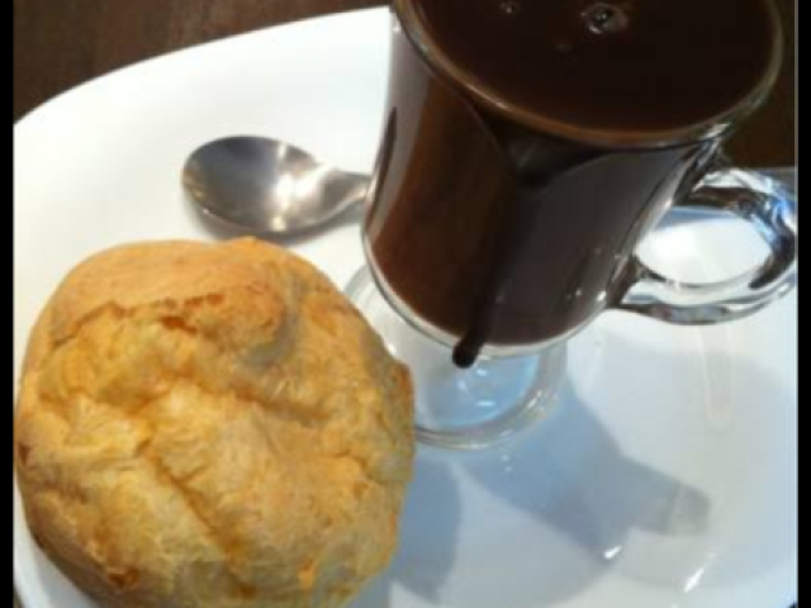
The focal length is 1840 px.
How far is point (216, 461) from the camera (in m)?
0.40
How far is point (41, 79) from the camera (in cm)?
55.7
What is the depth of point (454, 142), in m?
0.41
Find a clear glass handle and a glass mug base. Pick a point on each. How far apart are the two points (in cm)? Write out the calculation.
Clear glass handle: at (738, 289), depth ≈ 46.0 cm
Glass mug base: at (458, 389), depth ≈ 50.3 cm
Offset in the image plane ≈ 7.4 cm
Depth offset = 50.3 − 46.0 = 4.3 cm
Distance = √(offset in the image plane² + depth offset²) = √(7.4² + 4.3²) = 8.6 cm
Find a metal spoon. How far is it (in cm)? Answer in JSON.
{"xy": [269, 186], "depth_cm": 49.5}
